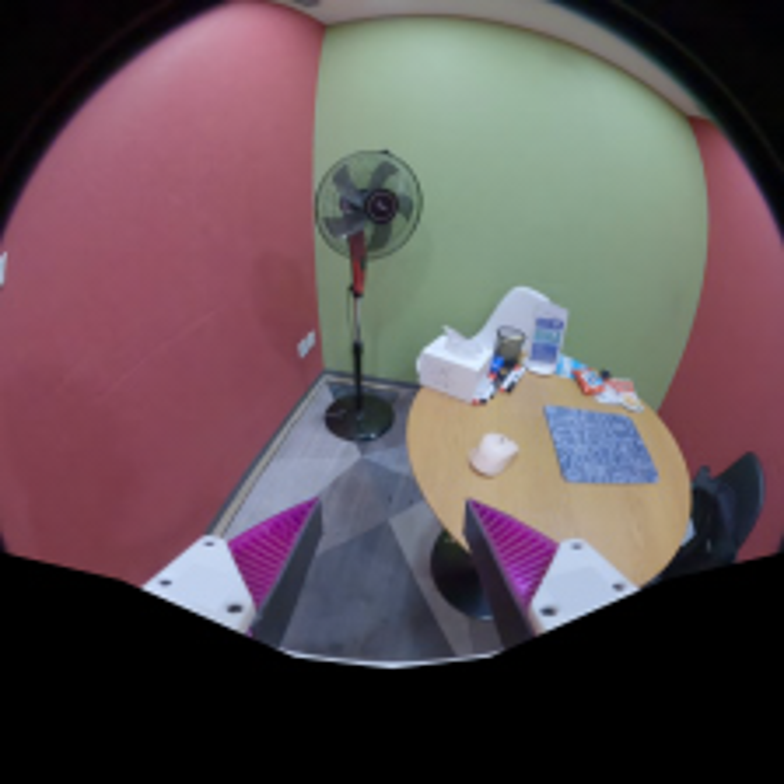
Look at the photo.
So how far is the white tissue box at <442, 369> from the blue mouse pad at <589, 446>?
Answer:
Around 39.6 cm.
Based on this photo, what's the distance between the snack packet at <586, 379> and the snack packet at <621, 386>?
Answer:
16.5 cm or so.
